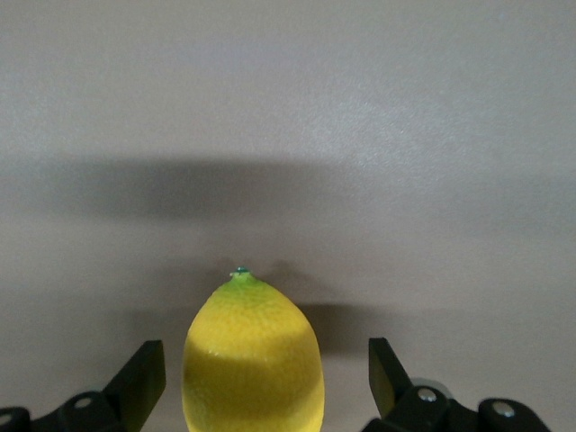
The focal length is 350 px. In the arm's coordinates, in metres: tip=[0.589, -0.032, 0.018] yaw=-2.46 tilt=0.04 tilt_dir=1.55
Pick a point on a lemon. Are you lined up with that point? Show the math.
Lemon: pixel (253, 355)
Where the gripper would land: (267, 344)
Error right in the image ≈ -0.002 m
Error up in the image ≈ 0.012 m, ignoring height (the point only appears below the landing spot because of the viewpoint)
Image right, in the arm's axes = (cos(yaw), sin(yaw)) = (cos(-2.46), sin(-2.46)) = (-0.777, -0.630)
Image up, in the arm's axes = (-sin(yaw), cos(yaw)) = (0.630, -0.777)
Move = error right · image right + error up · image up = -0.002 · (-0.777, -0.630) + 0.012 · (0.630, -0.777) = (0.009, -0.008) m
Goal = tip + move = (0.589, -0.032) + (0.009, -0.008) = (0.598, -0.040) m
Distance to move = √(0.009² + (-0.008)²) = 0.012 m
Lined up (within 0.02 m)? 0.012 < 0.02, so yes
